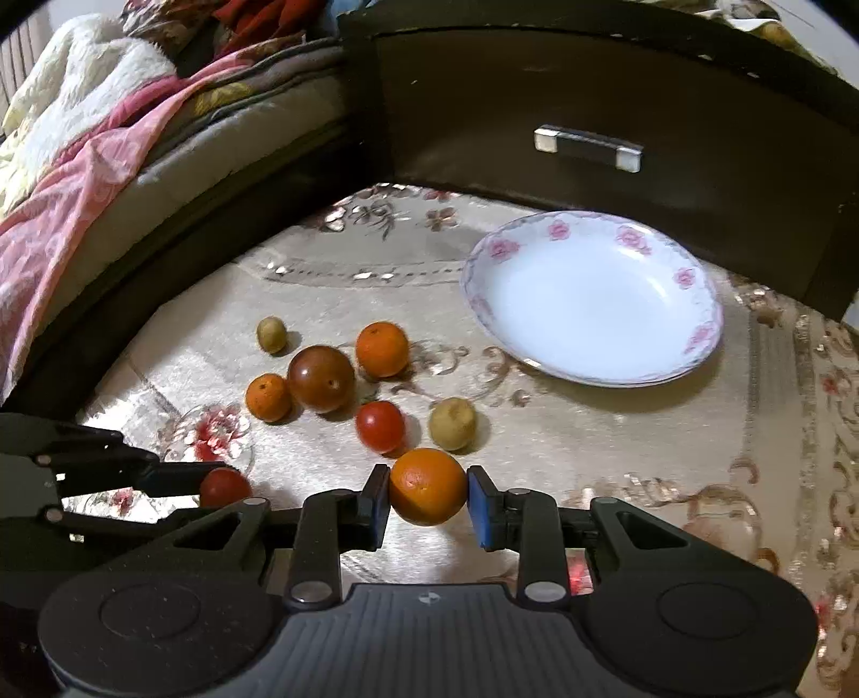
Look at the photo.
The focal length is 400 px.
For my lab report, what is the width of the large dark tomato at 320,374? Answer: 40 millimeters
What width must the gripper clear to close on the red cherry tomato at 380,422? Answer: 26 millimeters
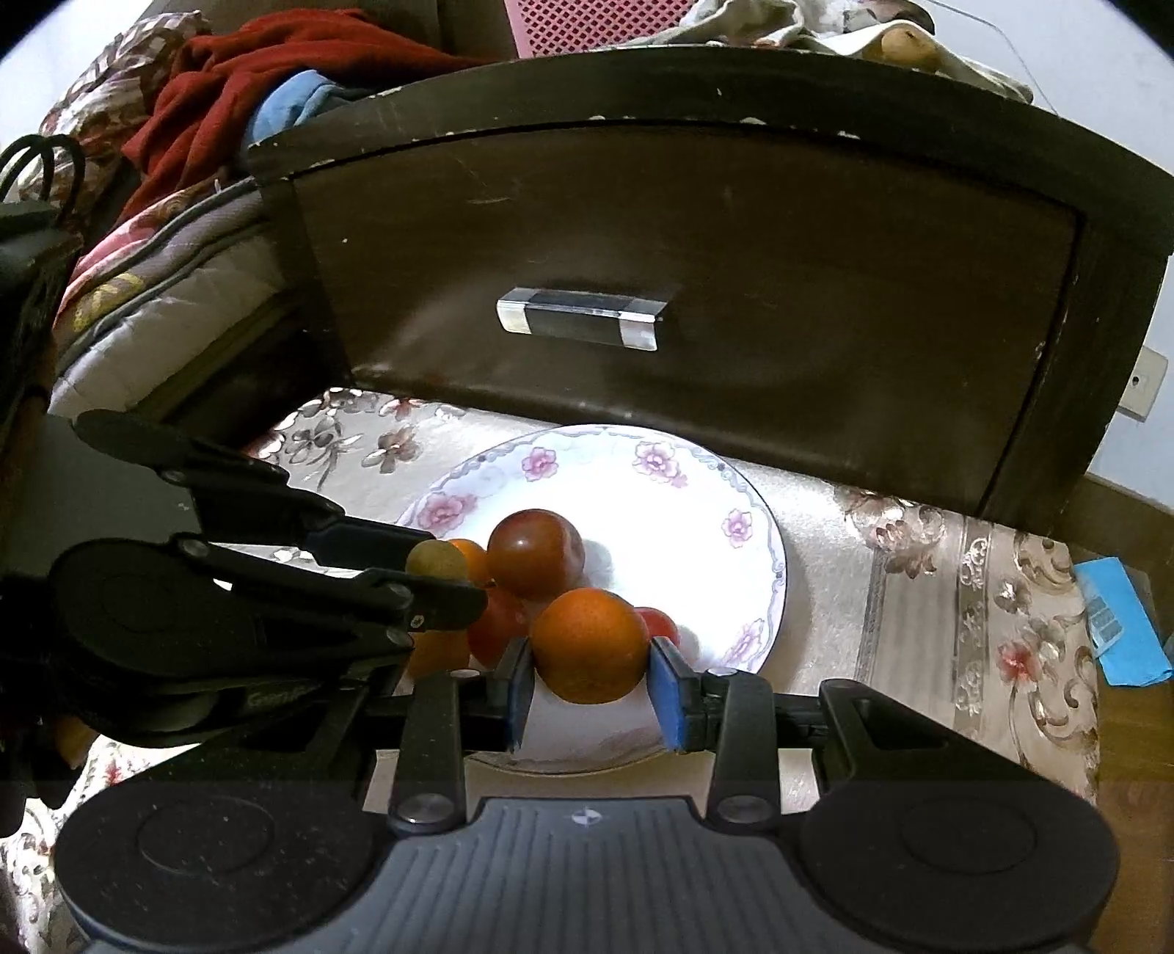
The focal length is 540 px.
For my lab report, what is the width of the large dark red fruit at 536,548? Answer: 41 millimeters
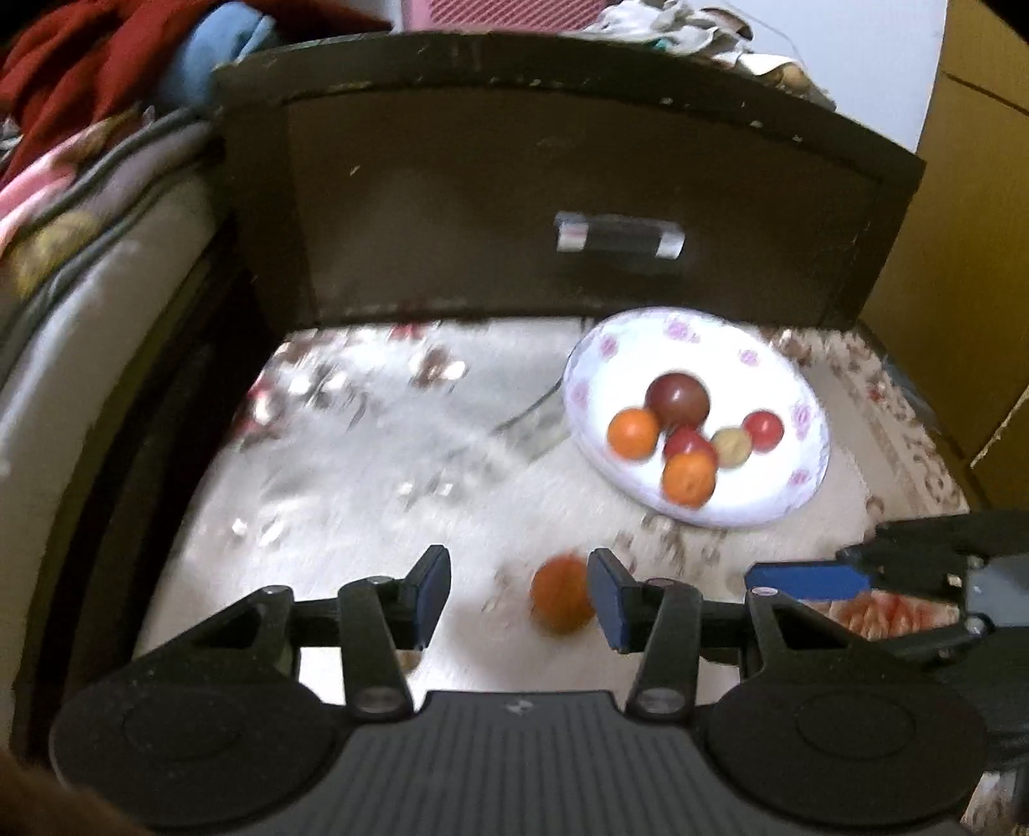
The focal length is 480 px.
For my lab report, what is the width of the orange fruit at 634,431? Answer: 30 millimeters
